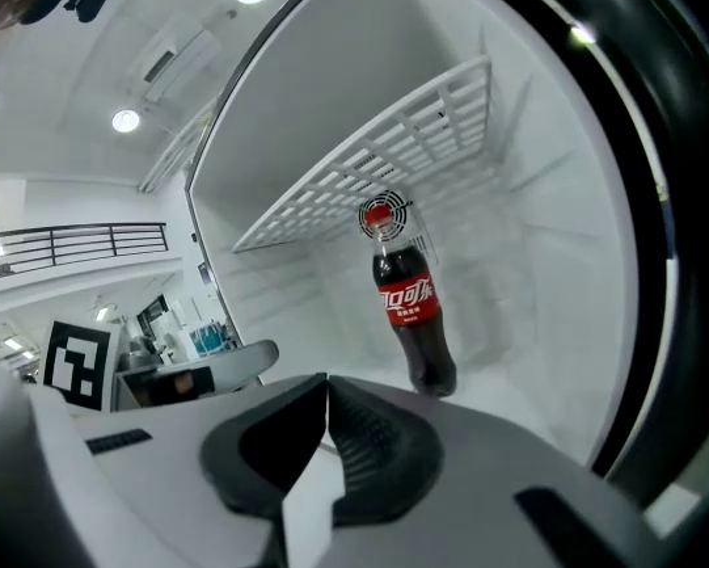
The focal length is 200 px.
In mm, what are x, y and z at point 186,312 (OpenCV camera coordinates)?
(-3595, 644, 3414)

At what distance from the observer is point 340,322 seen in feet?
1.389

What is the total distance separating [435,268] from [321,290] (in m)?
0.226

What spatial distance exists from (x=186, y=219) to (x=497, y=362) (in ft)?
16.255

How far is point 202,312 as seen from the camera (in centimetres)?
354.1

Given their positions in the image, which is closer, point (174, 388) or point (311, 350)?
point (174, 388)

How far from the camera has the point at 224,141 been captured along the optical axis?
0.180 metres

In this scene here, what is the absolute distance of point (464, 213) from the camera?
24.8cm

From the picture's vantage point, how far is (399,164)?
0.200 metres

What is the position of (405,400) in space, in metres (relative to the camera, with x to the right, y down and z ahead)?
(0.022, 0.049, 0.076)

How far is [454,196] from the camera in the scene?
24.8 cm

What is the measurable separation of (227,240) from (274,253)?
8.6 centimetres

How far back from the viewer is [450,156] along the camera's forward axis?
22.5cm

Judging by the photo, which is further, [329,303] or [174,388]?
[329,303]

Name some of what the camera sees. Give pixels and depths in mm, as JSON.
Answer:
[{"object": "bottle", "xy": [410, 302], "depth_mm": 201}]

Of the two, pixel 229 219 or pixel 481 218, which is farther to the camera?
pixel 229 219

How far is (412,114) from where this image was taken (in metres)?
0.125
